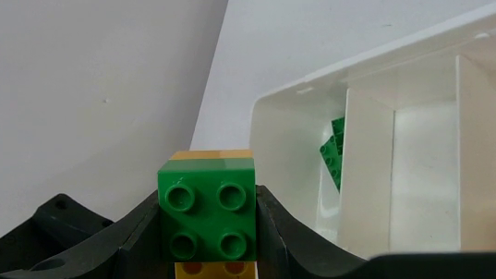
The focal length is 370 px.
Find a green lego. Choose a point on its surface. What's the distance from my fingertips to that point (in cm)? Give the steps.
Where the fingertips would meet: pixel (213, 194), depth ≈ 14.9 cm
Green lego: pixel (207, 195), depth ≈ 11.9 cm
Forward = object depth - fingertip depth = 11.9 - 14.9 = -3.0 cm
Right of the fingertips ≈ -0.1 cm
Down from the fingertips ≈ -0.3 cm
Total distance = sqrt(forward^2 + right^2 + down^2) = sqrt((-3.0)^2 + (-0.1)^2 + (-0.3)^2) = 3.0 cm
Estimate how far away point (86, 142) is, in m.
0.691
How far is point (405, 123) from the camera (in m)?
0.309
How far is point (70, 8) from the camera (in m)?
0.642
